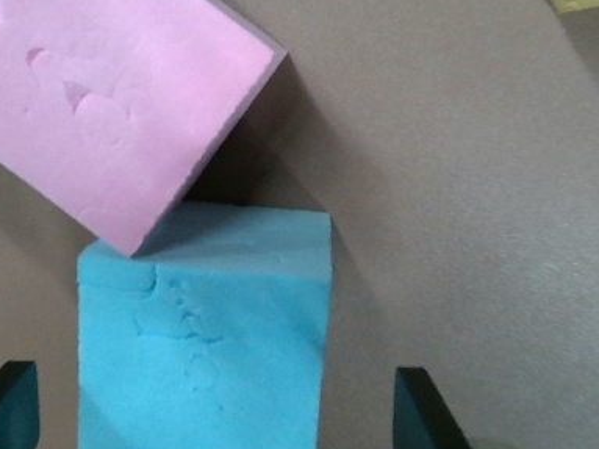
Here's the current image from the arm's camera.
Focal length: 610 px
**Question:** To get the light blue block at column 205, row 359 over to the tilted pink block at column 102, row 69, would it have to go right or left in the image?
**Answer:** left

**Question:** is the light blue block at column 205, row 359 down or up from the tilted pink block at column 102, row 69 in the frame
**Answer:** down

